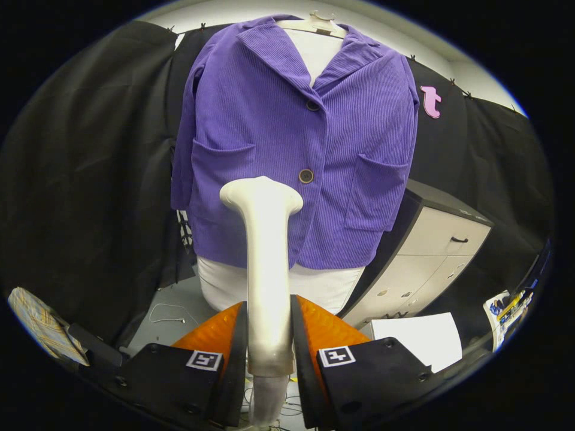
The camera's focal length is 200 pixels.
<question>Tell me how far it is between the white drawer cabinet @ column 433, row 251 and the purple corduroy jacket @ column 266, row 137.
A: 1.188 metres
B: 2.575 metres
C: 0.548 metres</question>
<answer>C</answer>
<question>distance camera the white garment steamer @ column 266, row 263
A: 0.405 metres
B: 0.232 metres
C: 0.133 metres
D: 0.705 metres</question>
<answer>C</answer>
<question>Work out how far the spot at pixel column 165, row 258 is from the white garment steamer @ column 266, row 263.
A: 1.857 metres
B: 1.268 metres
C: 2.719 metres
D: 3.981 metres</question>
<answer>B</answer>
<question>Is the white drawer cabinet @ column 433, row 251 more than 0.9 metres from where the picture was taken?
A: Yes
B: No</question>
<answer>B</answer>
